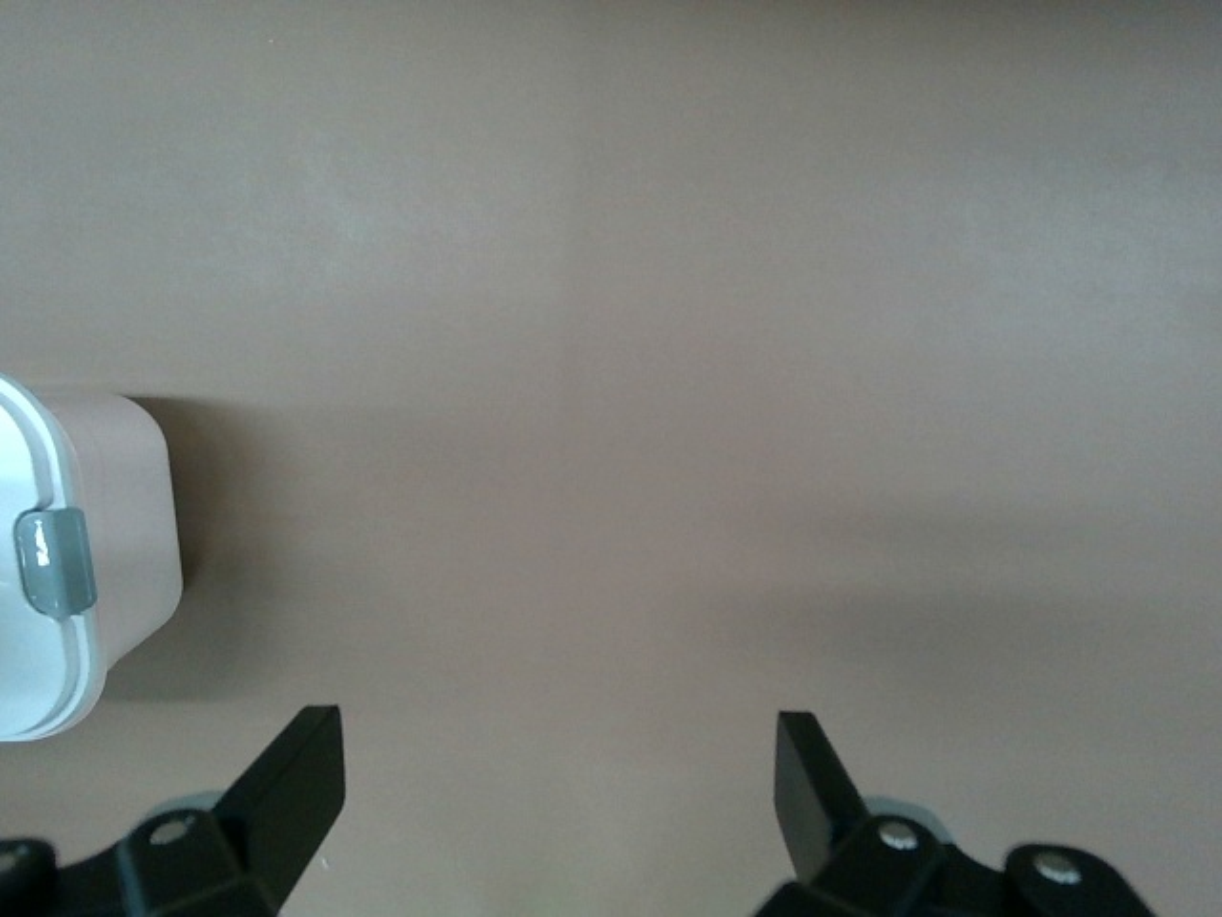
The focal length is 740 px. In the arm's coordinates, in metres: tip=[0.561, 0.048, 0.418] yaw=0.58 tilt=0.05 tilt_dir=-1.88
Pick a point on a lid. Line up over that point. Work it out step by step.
Lid: pixel (52, 669)
Going straight down, the gripper lands at: (617, 459)
Error right in the image ≈ -0.346 m
Error up in the image ≈ -0.105 m
Image right, in the arm's axes = (cos(yaw), sin(yaw)) = (cos(0.58), sin(0.58)) = (0.836, 0.548)
Image up, in the arm's axes = (-sin(yaw), cos(yaw)) = (-0.548, 0.836)
Move = error right × image right + error up × image up = -0.346 × (0.836, 0.548) + (-0.105) × (-0.548, 0.836) = (-0.232, -0.277) m
Goal = tip + move = (0.561, 0.048) + (-0.232, -0.277) = (0.329, -0.229) m
Length of the move = √((-0.232)² + (-0.277)²) = 0.361 m
Lined up before moving (within 0.02 m)? 0.361 ≥ 0.02, so no
